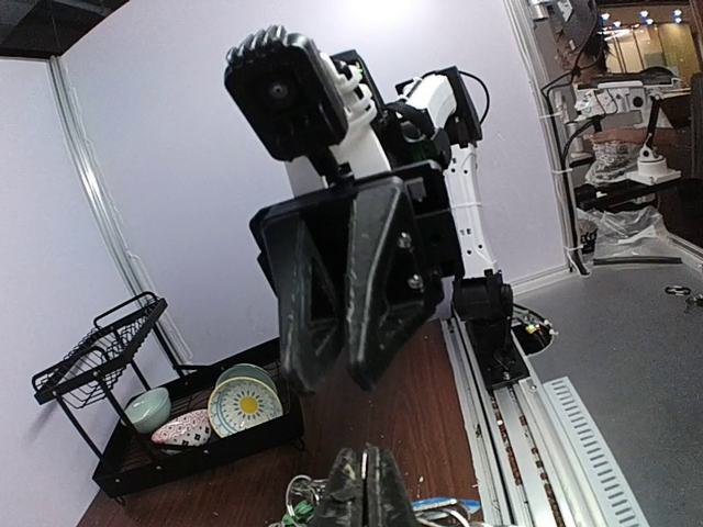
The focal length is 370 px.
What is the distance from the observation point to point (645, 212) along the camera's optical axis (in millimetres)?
708

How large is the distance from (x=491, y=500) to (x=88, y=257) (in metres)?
0.921

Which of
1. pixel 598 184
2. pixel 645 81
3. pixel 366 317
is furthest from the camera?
pixel 598 184

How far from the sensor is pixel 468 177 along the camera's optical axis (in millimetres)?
494

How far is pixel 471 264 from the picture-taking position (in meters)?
0.508

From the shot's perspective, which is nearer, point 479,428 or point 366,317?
point 366,317

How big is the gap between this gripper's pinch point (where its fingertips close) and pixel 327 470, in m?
0.438

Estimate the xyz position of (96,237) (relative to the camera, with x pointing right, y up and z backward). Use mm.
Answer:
(-658, 90, -750)

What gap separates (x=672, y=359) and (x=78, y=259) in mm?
1140

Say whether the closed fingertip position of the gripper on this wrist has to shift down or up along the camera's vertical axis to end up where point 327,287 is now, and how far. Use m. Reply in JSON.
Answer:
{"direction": "up", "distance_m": 0.046}

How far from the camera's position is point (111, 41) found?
0.619 m

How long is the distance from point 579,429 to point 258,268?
0.693 m

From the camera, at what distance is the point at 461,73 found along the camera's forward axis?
24.18 inches

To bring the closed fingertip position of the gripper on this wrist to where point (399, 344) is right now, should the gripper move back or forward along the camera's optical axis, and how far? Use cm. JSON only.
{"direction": "forward", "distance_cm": 4.5}

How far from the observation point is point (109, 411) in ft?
2.089

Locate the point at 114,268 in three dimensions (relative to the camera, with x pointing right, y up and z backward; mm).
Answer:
(-627, 14, -794)

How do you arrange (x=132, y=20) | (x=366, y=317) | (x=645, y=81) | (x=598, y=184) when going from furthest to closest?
(x=598, y=184) > (x=132, y=20) > (x=645, y=81) > (x=366, y=317)

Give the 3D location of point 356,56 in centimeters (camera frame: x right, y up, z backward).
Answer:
(-0.4, 13.7, -20.6)

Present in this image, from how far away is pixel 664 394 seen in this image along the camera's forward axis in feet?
1.141

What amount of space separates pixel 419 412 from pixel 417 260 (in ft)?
1.396

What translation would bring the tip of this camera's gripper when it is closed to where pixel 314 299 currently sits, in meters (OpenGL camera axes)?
(-0.023, 0.041, -0.074)

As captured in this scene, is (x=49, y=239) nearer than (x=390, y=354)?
No

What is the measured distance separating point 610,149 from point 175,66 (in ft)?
4.884

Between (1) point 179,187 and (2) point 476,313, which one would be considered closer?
(2) point 476,313

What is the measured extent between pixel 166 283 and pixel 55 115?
54.1cm

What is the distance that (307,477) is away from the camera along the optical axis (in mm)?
464

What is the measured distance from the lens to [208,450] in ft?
1.593
